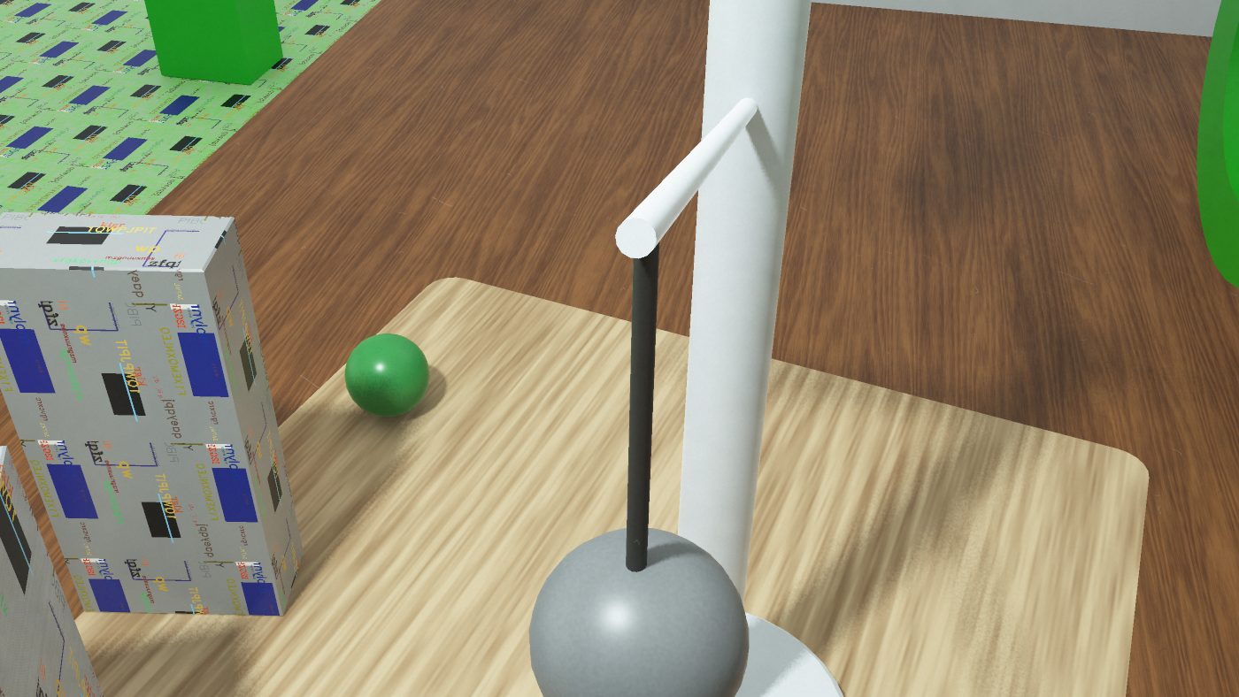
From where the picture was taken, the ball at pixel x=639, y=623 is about 17.9 cm away.
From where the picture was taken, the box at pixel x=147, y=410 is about 45.3 cm away.
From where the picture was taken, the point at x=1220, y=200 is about 30.5 cm away.
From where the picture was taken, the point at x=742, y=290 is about 33.2 cm away.
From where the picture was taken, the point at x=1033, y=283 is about 75.3 cm away.
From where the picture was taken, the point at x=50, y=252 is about 42.2 cm away.
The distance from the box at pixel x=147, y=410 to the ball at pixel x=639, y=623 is 33.1 cm.
